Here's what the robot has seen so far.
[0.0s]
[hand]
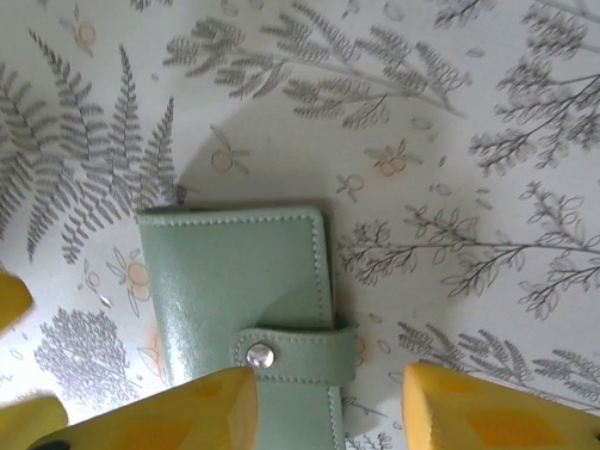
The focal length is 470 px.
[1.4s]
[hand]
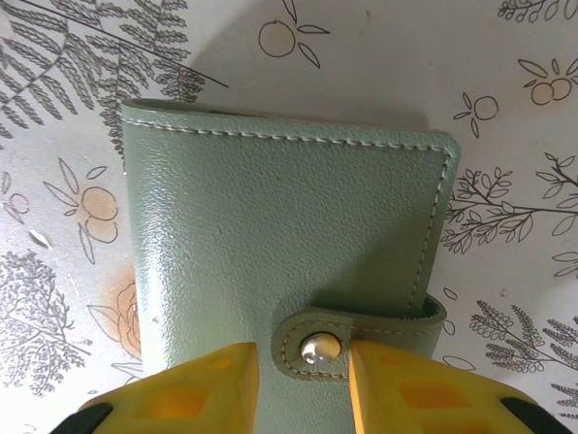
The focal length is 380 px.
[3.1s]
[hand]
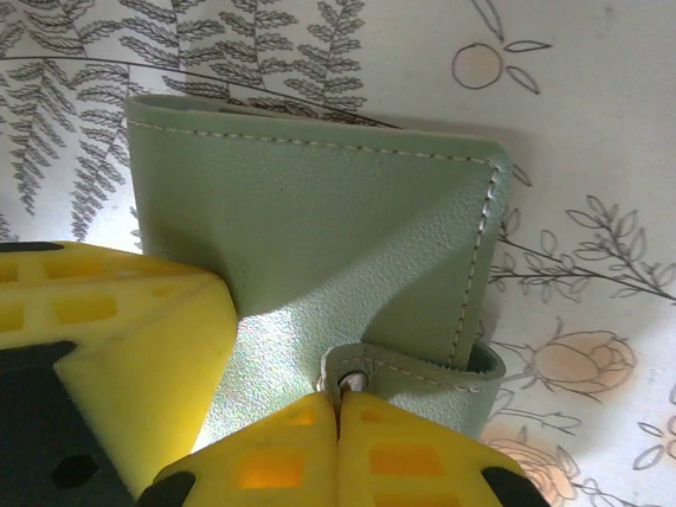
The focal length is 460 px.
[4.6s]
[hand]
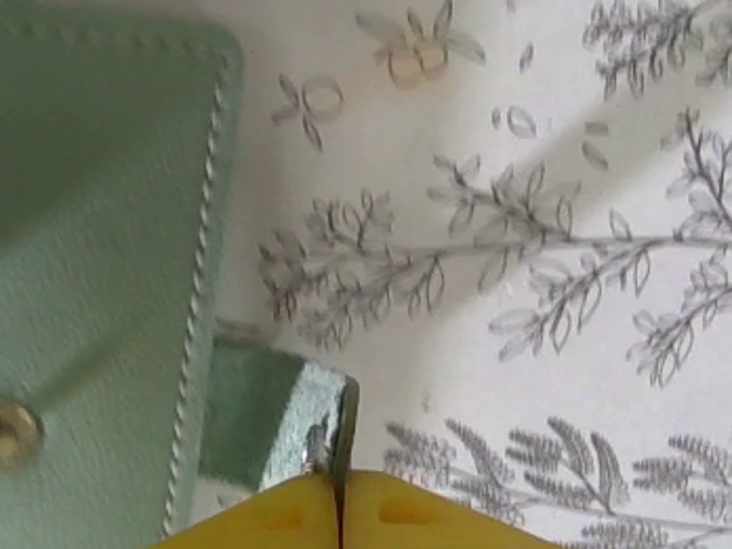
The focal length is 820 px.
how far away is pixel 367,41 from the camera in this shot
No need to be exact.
11 centimetres

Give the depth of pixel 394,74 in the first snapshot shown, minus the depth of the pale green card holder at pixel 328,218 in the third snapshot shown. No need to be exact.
7 centimetres

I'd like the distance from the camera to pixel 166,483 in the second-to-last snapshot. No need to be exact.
6 centimetres

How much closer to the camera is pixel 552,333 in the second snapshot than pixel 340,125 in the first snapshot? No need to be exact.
5 centimetres

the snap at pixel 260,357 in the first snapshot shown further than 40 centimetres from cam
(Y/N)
N

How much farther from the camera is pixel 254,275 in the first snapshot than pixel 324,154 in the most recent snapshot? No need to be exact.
5 centimetres

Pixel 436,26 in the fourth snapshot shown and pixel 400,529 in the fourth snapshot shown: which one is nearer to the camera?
pixel 400,529 in the fourth snapshot shown

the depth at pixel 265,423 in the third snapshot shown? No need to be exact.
8 centimetres

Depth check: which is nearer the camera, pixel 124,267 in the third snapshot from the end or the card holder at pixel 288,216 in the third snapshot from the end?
the card holder at pixel 288,216 in the third snapshot from the end

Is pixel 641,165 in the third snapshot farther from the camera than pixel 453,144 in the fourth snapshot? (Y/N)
N

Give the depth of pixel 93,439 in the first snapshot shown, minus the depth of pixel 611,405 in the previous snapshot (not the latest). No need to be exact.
-3 centimetres

